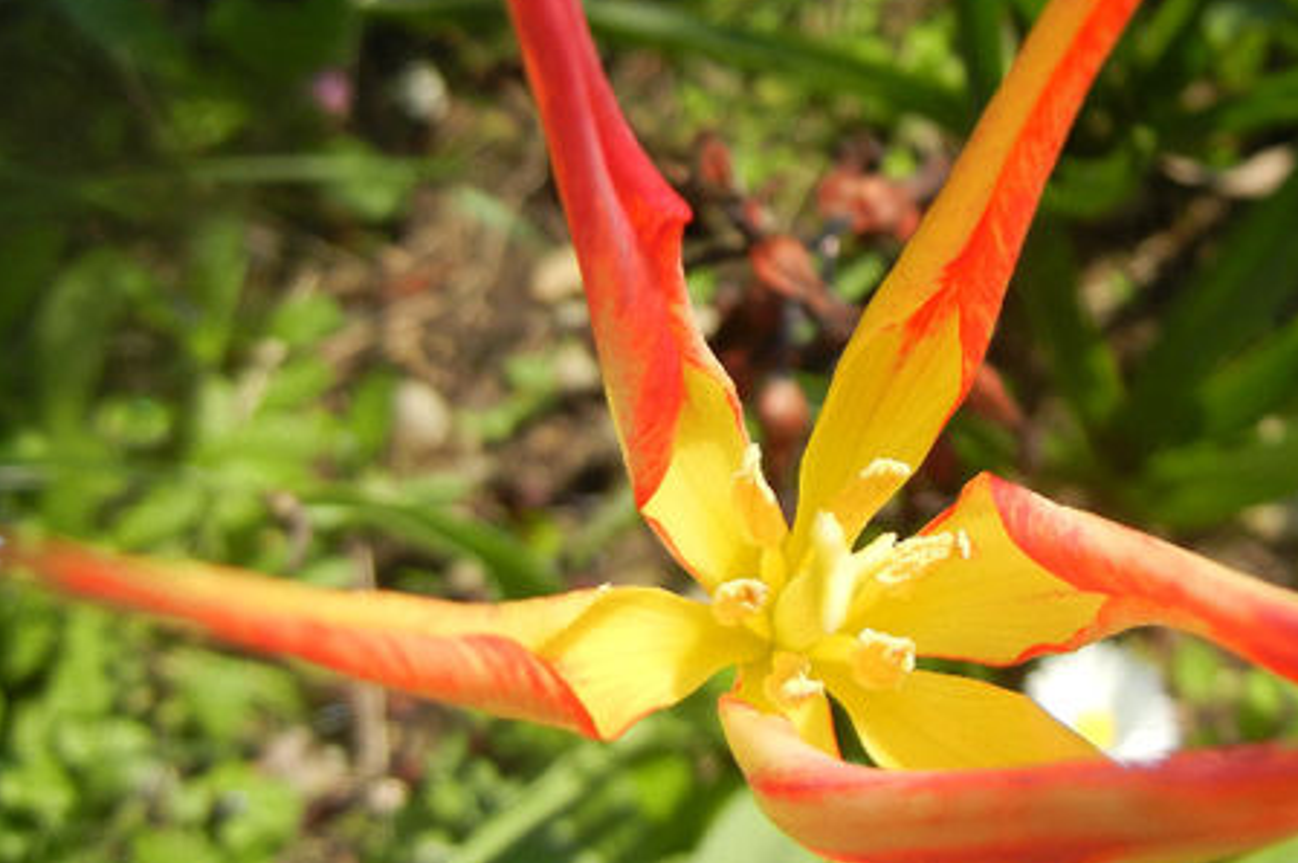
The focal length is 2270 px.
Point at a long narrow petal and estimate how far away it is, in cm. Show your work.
Pixel: (433, 635)
Edges: (4, 560), (734, 658)
Size in the image = √((734 - 4)² + (658 - 560)²) = 737 px
Actual size ≈ 6.4 cm
Distance from the camera = focal length · actual size / size in the image = 2270 · 6.4 / 737 = 19.7 cm
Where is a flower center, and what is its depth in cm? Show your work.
Pixel: (824, 598)
Edges: (722, 624), (969, 540)
Size in the image = √((969 - 722)² + (624 - 540)²) = 261 px
Actual size ≈ 2.7 cm
Distance from the camera = focal length · actual size / size in the image = 2270 · 2.7 / 261 = 23.5 cm
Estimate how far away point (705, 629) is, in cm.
24.0
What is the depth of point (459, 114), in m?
0.47
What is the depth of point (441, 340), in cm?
45.0
